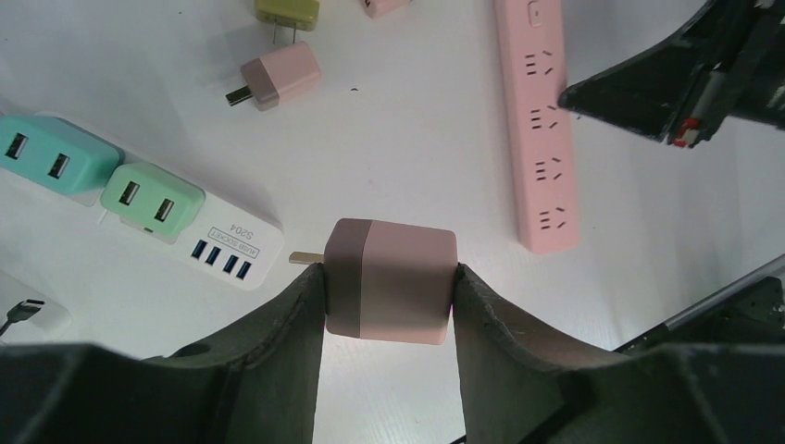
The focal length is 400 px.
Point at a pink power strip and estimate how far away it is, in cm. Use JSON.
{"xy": [529, 18], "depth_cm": 30.4}
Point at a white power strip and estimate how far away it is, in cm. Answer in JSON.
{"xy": [230, 244], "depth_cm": 26.4}
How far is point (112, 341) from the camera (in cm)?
27.9
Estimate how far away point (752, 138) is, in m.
0.433
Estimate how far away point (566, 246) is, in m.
0.350
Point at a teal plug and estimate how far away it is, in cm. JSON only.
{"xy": [53, 153], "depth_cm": 19.0}
